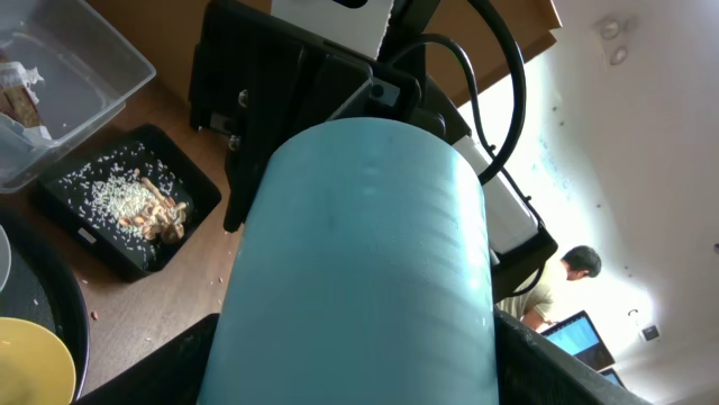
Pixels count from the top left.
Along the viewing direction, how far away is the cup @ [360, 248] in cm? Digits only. 7.7
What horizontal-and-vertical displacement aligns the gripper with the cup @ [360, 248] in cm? right 0.1 and up 3.0
